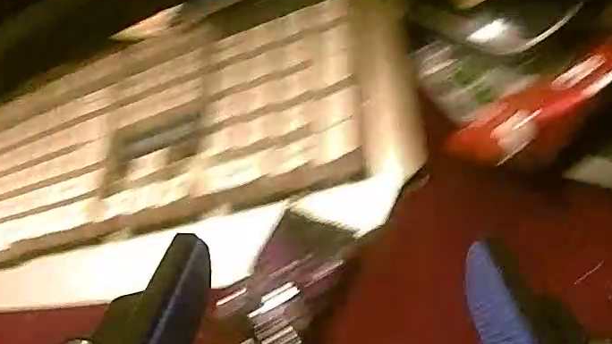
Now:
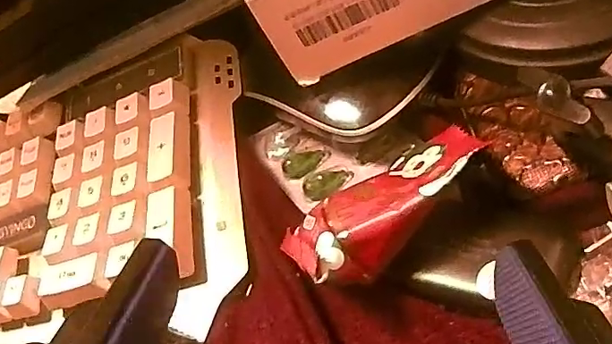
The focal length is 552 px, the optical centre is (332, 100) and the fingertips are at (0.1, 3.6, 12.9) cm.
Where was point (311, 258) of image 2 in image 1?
[482, 152]
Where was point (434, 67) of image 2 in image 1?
out of view
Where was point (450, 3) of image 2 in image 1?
out of view
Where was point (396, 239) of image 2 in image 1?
[553, 141]
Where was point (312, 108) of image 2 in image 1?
[472, 27]
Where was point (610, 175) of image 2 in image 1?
out of view
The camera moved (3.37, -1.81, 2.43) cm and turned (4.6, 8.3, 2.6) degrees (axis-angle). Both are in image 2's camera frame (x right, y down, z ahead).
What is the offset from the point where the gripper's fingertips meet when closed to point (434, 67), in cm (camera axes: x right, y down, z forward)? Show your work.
Match in image 1: out of view, so can't triangulate
Depth by eye ≈ 20.3 cm
Right of the camera = (x - centre x) × depth / focal length = (434 - 332) × 20.3 / 552 = 3.8 cm
Down from the camera = (y - centre y) × depth / focal length = (67 - 100) × 20.3 / 552 = -1.2 cm
Offset = (right, down, depth) - fingertips = (3.8, -1.2, 20.3) - (0.1, 3.6, 12.9) = (3.7, -4.8, 7.4) cm
Between the fingers? no
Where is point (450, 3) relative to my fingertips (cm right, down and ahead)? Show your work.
Match in image 1: out of view, so can't triangulate
Depth by eye ≈ 18.8 cm
Right of the camera = (x - centre x) × depth / focal length = (450 - 332) × 18.8 / 552 = 4.0 cm
Down from the camera = (y - centre y) × depth / focal length = (3 - 100) × 18.8 / 552 = -3.3 cm
Offset = (right, down, depth) - fingertips = (4.0, -3.3, 18.8) - (0.1, 3.6, 12.9) = (3.9, -6.9, 5.9) cm
Between the fingers? no
